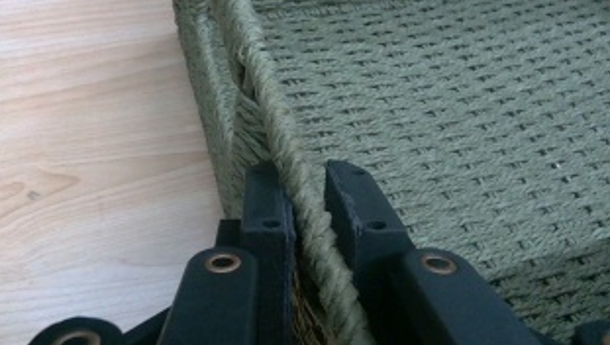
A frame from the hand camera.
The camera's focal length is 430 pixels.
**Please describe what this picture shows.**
A black two-fingered gripper is positioned around the rim of a green woven basket that rests on a light wood-grain surface.

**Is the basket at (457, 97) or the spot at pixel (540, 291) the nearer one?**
spot at pixel (540, 291)

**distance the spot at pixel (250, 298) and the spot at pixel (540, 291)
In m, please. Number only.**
0.174

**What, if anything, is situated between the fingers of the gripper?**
The rope-like rim of a woven basket

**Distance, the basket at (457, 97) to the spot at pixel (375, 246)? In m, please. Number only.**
0.203

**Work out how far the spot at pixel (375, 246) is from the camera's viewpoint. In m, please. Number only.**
0.077

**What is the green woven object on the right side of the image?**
A woven basket

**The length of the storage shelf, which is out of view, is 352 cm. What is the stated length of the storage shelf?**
352 cm

